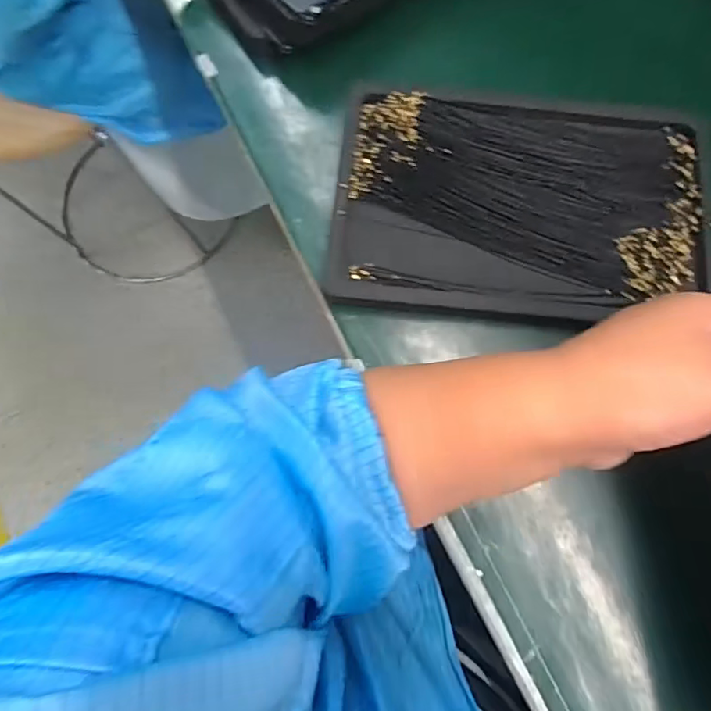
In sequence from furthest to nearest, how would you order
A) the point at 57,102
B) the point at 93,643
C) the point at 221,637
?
the point at 57,102
the point at 221,637
the point at 93,643

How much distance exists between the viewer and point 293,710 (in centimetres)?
18.2

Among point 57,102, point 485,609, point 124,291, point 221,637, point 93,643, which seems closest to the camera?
point 93,643

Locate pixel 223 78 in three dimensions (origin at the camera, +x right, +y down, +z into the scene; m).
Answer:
(-0.094, -0.203, 0.400)

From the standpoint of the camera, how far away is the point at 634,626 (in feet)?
1.095

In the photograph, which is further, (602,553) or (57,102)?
(57,102)

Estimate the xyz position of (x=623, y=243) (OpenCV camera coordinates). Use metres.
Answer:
(0.174, -0.073, 0.346)

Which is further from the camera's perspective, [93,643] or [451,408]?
[451,408]

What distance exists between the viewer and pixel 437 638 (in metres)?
0.339

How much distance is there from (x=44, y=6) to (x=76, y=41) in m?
0.251

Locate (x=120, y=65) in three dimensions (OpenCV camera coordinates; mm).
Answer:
(-291, -365, 696)

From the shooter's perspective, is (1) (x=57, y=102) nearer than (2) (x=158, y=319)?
Yes

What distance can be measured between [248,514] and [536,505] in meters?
0.211

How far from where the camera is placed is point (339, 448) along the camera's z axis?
0.726ft

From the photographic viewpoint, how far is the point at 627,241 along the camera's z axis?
0.345 m

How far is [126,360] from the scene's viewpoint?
1.288m

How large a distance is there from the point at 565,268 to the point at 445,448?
18.5 cm

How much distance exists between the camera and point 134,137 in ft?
2.568

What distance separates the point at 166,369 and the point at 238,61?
0.980m

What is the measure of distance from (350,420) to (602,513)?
207 mm

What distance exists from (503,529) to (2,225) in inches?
46.39

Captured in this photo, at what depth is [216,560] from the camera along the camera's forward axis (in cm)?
18.3

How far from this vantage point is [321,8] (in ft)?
1.136
